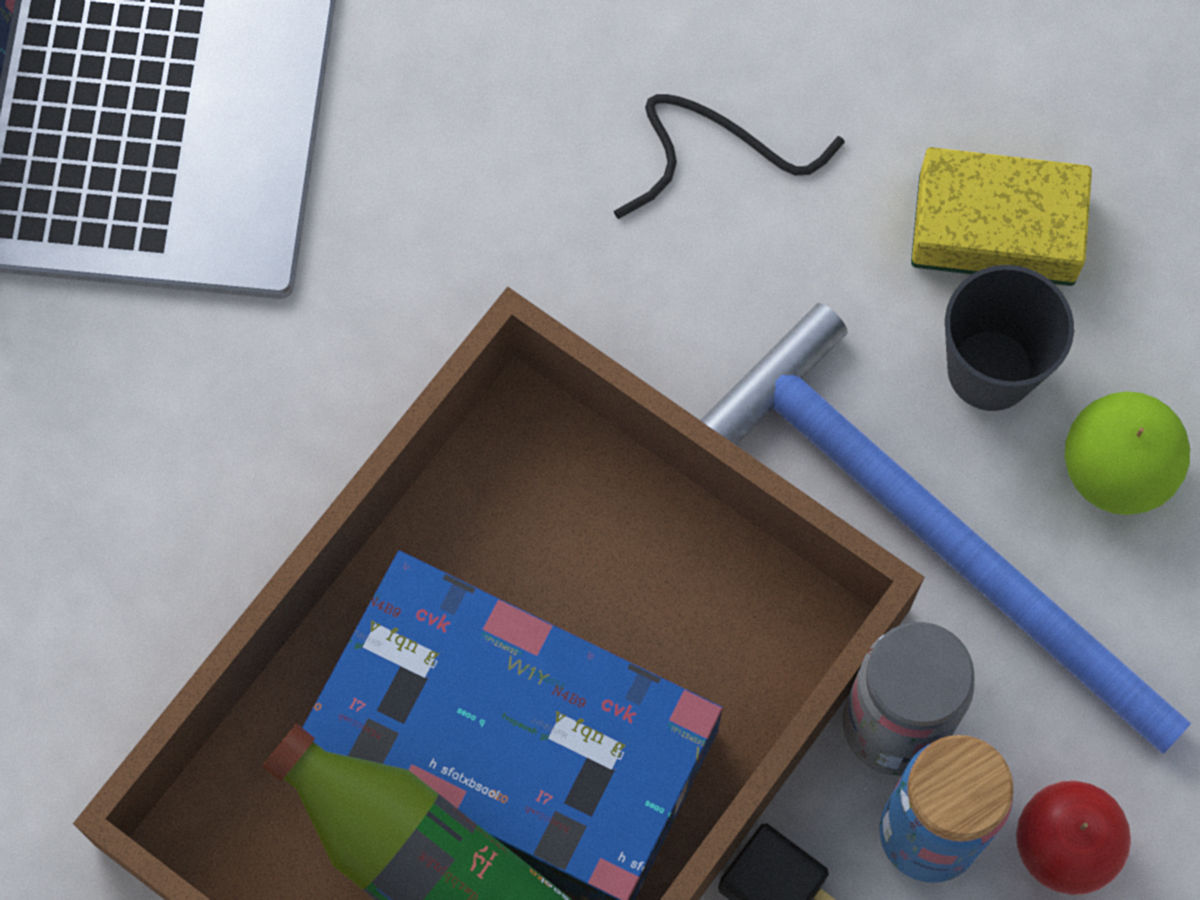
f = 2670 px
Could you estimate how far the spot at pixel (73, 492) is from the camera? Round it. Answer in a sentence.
The depth at the spot at pixel (73, 492) is 1.6 m.
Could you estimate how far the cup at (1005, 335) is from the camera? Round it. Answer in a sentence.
The depth at the cup at (1005, 335) is 1.7 m.
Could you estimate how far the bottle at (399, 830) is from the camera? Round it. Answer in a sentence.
The depth at the bottle at (399, 830) is 1.4 m.
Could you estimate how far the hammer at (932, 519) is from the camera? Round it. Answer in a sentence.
The depth at the hammer at (932, 519) is 1.6 m.
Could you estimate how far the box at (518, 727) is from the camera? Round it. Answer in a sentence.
The depth at the box at (518, 727) is 1.5 m.
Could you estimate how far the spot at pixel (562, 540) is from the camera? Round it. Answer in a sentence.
The depth at the spot at pixel (562, 540) is 1.6 m.
